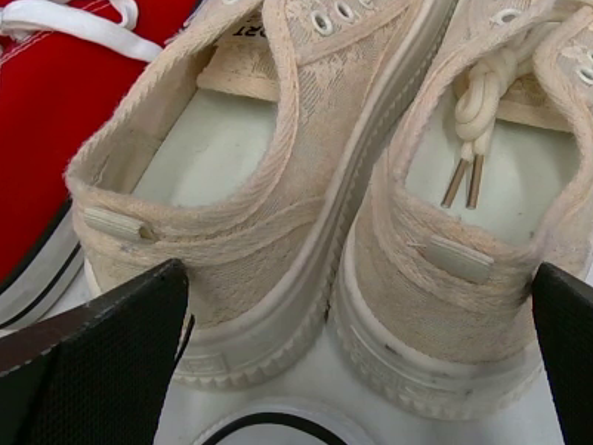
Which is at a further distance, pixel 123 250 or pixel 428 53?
pixel 428 53

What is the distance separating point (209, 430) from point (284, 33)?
0.378 ft

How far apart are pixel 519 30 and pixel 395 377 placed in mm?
107

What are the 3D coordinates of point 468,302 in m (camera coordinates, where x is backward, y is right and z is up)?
(-0.138, 0.042, -0.019)

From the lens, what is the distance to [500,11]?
0.163 m

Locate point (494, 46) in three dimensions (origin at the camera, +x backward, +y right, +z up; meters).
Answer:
(-0.155, 0.055, 0.049)

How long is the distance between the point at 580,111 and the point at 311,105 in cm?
7.9

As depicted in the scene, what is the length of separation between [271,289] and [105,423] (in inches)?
2.70

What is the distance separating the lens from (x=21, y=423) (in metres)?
0.086

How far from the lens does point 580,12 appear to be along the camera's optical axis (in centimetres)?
18.4

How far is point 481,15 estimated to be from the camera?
17.1 cm

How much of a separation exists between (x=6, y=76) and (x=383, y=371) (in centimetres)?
15.8

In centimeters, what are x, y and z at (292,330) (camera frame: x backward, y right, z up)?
(-19.0, -0.1, -3.5)

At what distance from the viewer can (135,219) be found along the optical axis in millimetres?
145

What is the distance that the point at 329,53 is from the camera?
17.6cm

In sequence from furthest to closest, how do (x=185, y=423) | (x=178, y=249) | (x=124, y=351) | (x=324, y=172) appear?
(x=185, y=423) > (x=324, y=172) > (x=178, y=249) > (x=124, y=351)

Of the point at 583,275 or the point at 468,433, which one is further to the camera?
the point at 468,433

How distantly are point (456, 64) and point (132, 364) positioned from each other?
107 millimetres

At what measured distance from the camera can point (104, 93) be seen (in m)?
0.223

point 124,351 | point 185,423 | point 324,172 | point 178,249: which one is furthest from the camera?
point 185,423

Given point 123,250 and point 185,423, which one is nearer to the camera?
point 123,250

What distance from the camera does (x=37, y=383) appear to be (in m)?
0.089

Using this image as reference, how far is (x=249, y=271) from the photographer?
163 mm
